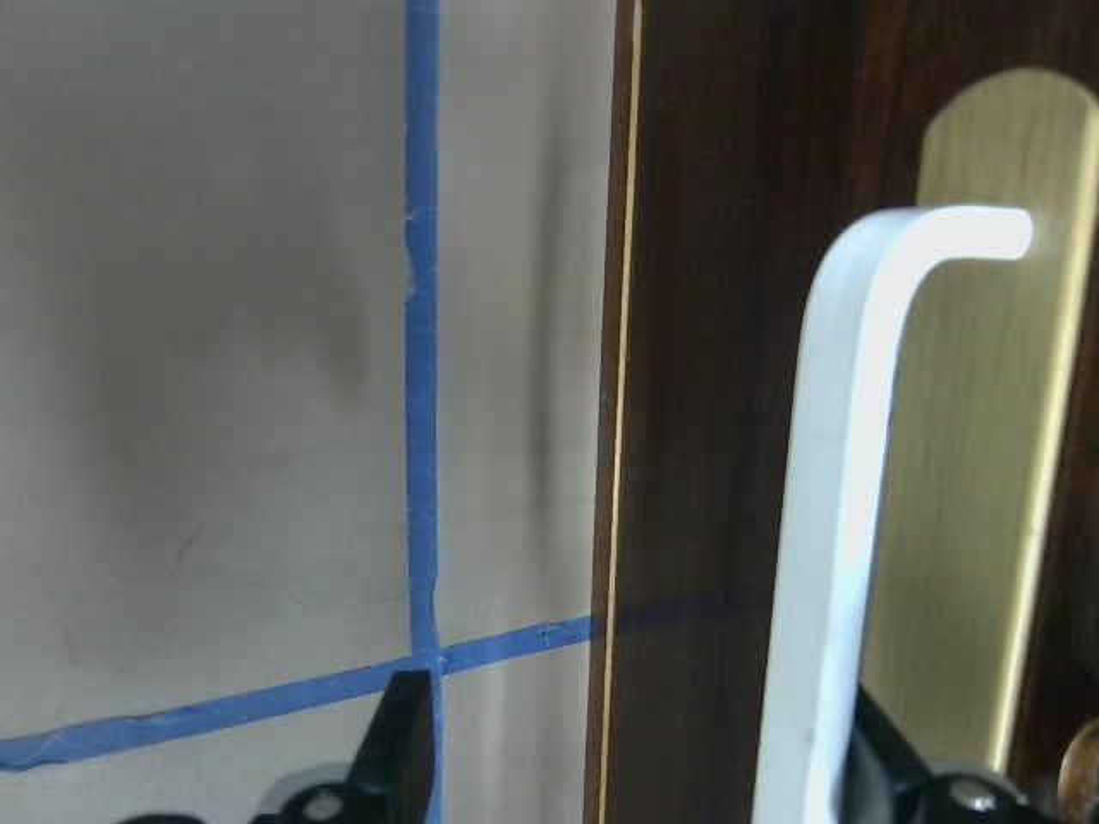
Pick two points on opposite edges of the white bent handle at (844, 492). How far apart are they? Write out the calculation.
Actual size ≈ 9.7 cm
Edges: (759, 750), (940, 208)
Apparent size = √((940 - 759)² + (750 - 208)²) = 571 px
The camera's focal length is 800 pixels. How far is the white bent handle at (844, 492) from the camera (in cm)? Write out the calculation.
Depth = focal length × actual size / apparent size = 800 × 9.7 / 571 = 13.6 cm
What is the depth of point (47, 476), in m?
0.21
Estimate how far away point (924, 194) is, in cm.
14.8
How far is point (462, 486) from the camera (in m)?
0.26
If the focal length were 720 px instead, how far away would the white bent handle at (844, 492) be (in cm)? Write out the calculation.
Depth = focal length × actual size / apparent size = 720 × 9.7 / 571 = 12.2 cm
